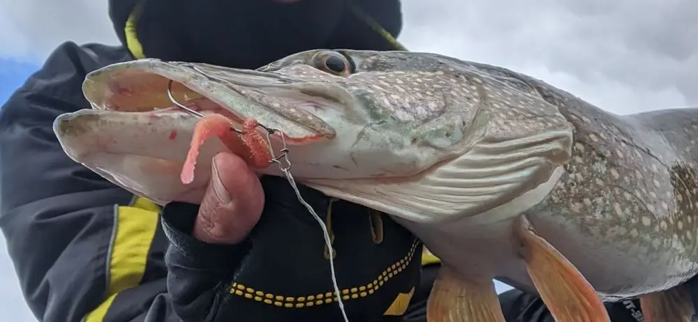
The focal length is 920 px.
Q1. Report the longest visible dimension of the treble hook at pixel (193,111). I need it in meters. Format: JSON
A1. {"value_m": 0.045}

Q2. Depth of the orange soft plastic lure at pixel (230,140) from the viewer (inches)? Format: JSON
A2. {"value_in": 15.2}

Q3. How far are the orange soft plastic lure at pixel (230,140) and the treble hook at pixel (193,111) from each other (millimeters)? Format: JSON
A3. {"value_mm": 20}

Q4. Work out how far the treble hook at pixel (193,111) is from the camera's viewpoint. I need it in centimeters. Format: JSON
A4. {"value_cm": 38.1}

